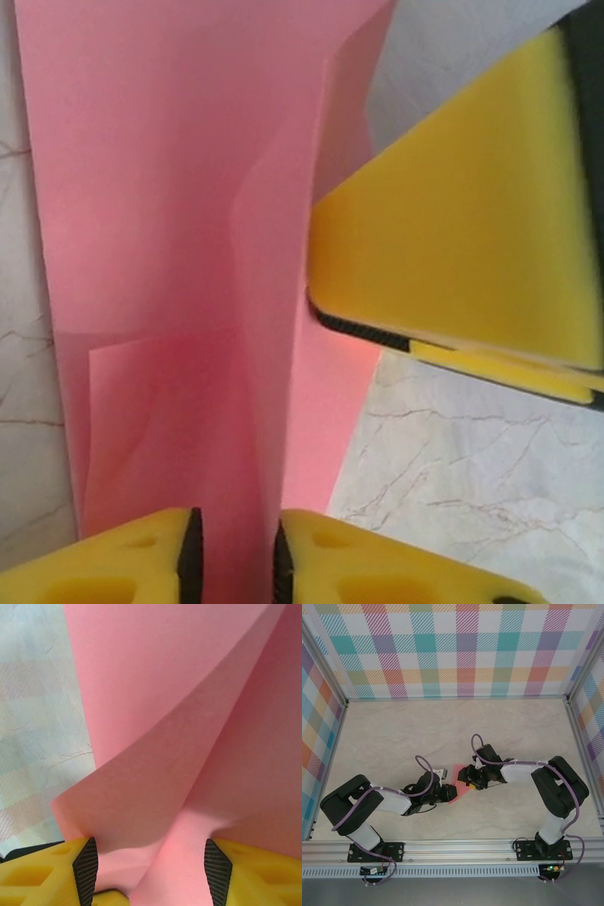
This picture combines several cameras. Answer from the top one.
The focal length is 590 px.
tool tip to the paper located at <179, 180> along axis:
0.040 meters.
